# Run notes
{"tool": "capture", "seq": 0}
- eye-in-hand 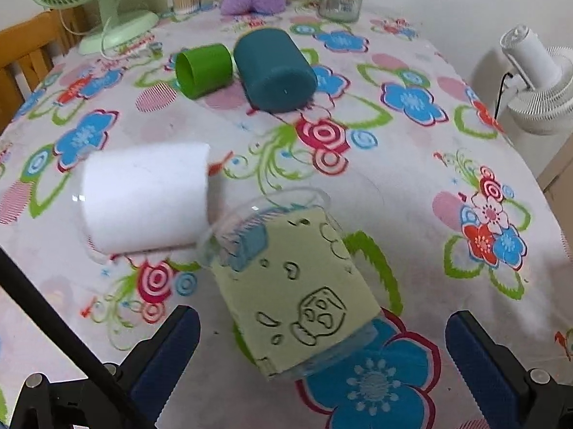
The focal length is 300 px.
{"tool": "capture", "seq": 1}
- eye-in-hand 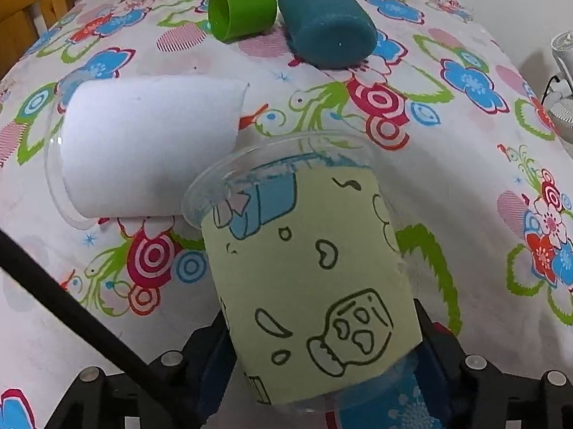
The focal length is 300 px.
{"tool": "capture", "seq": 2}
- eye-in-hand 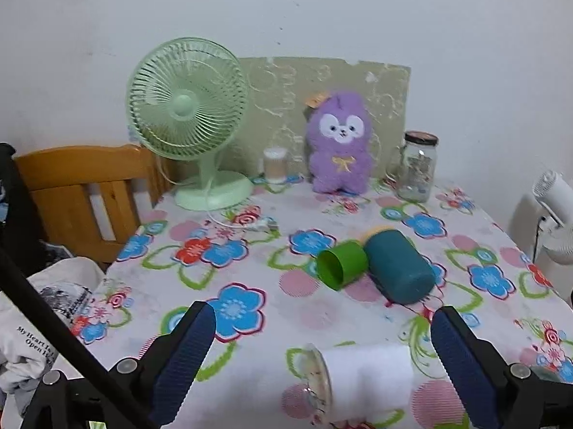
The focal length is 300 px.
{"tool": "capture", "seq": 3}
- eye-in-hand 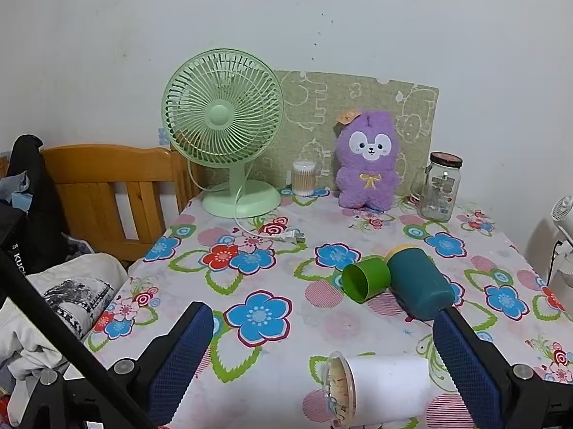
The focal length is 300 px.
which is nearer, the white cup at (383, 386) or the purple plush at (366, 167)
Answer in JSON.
{"answer": "white cup"}
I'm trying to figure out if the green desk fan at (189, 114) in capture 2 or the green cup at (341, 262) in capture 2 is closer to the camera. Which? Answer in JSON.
{"answer": "green cup"}
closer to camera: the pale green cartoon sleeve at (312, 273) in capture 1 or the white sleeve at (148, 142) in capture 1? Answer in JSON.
{"answer": "pale green cartoon sleeve"}
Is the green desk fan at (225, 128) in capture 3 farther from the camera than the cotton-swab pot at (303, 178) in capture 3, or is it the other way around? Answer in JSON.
{"answer": "cotton-swab pot"}
